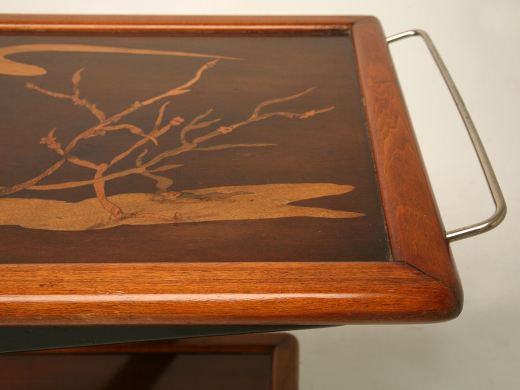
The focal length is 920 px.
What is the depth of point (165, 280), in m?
0.908
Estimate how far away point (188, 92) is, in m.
1.196
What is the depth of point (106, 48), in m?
1.281
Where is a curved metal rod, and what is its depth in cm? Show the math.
Position in the image: (475, 142)
Edge pixels: (420, 29), (492, 228)
Size in pixels = √((492 - 420)² + (228 - 29)²) = 212 px
True size ≈ 23.0 cm
Depth = focal length · true size / size in pixels = 920 · 23.0 / 212 = 99.8 cm
